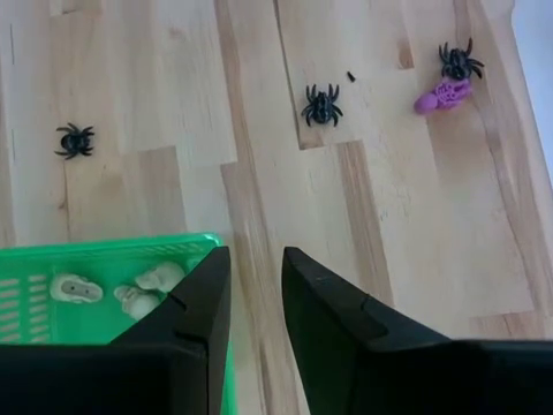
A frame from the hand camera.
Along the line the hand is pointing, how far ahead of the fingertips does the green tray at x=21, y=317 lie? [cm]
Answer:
10.8 centimeters
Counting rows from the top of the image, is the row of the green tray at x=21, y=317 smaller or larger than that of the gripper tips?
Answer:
larger
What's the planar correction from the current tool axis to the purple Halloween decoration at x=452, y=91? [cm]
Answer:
right by 13.7 centimeters, up by 4.0 centimeters
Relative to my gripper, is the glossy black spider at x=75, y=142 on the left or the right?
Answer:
left
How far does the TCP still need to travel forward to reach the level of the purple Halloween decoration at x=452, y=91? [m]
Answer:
0.156 meters
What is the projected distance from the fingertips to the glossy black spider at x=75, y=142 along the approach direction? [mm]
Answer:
183 millimeters
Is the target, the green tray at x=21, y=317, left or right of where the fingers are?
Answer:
left
